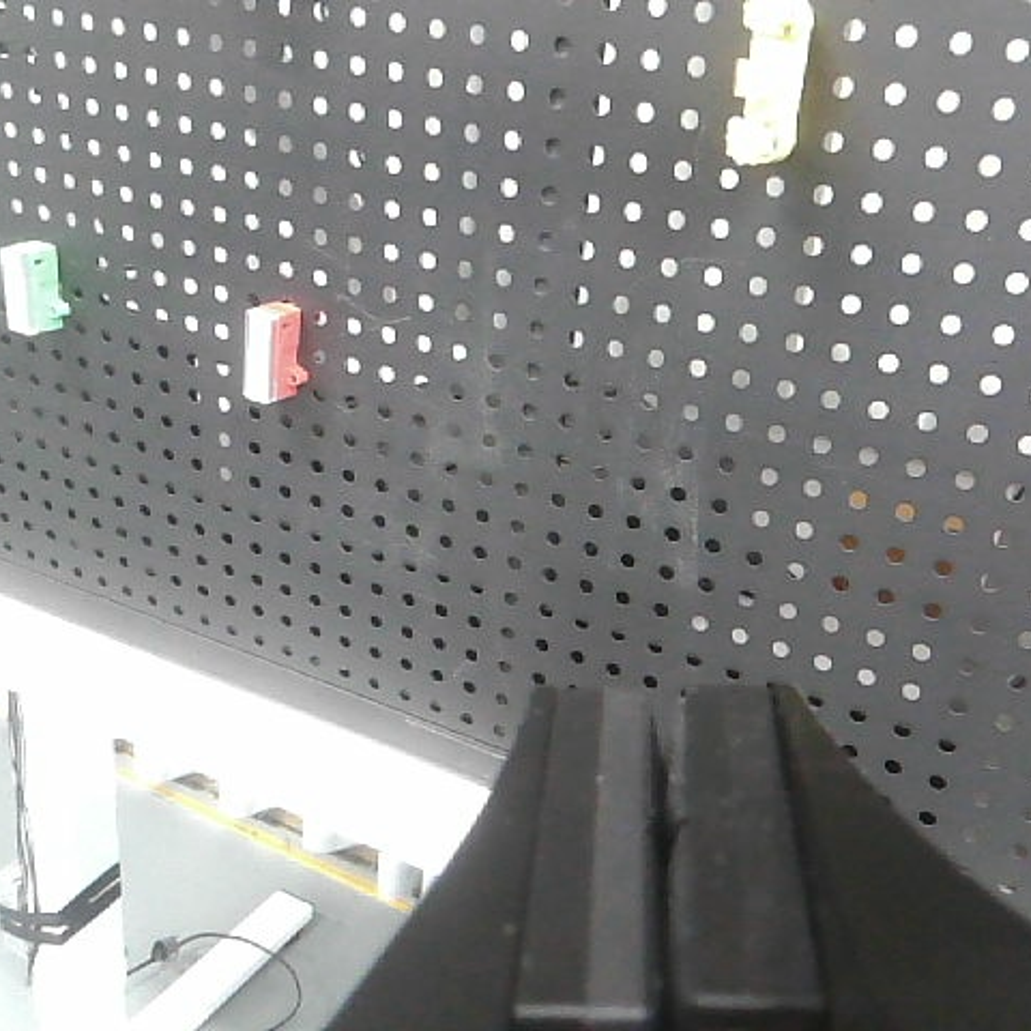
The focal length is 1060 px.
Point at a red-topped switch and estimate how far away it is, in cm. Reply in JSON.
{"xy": [273, 374], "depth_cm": 41.7}
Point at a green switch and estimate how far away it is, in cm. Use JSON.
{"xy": [35, 310], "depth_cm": 45.5}
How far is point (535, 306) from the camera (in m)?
0.38
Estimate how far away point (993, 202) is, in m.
0.31
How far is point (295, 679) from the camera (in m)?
0.48
